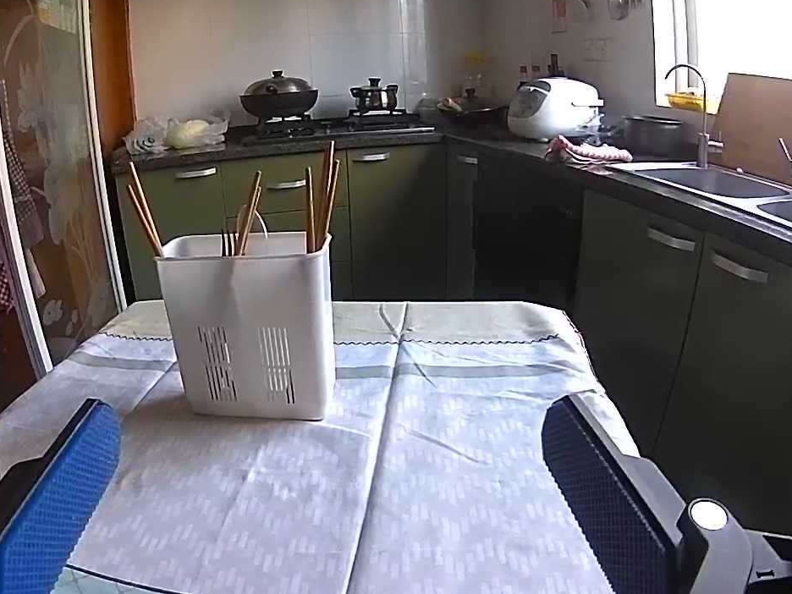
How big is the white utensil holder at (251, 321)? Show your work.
Physical span ≈ 14.0 cm
Opposite edges: (171, 331), (332, 324)
Span in the image = √((332 − 171)² + (331 − 324)²) = 161 px
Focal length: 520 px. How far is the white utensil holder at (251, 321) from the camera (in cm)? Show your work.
Distance = focal length × physical span / span in the image = 520 × 14.0 / 161 = 45.2 cm
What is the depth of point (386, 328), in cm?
61.2
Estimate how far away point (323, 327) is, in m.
0.422
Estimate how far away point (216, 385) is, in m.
0.451
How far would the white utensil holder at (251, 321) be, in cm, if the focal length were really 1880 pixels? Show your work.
Distance = focal length × physical span / span in the image = 1880 × 14.0 / 161 = 163.5 cm
